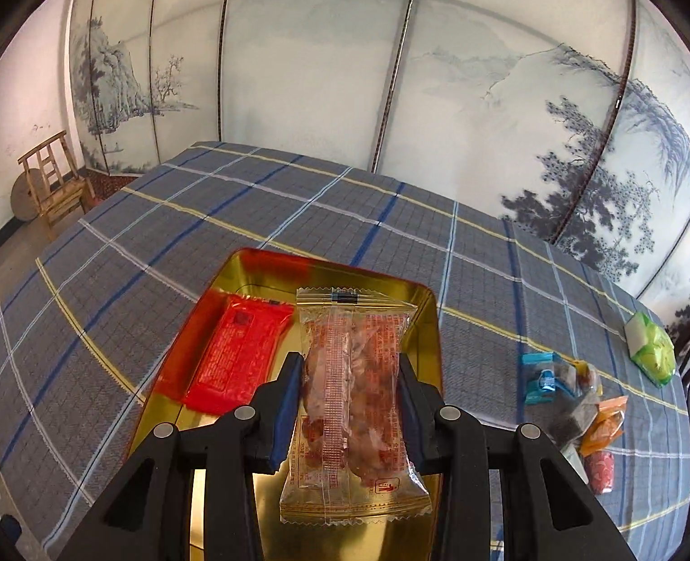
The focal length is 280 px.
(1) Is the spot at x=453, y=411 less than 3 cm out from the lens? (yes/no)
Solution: no
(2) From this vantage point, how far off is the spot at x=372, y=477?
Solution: around 8.1 cm
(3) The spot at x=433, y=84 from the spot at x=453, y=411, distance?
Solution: around 62.4 cm
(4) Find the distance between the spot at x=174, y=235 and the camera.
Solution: around 30.4 cm
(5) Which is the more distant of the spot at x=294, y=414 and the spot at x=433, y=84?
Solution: the spot at x=433, y=84
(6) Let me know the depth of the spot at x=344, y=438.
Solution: around 8.8 cm
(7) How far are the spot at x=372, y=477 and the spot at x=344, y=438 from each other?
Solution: around 1.8 cm
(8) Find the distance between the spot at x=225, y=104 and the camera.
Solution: around 64.5 cm
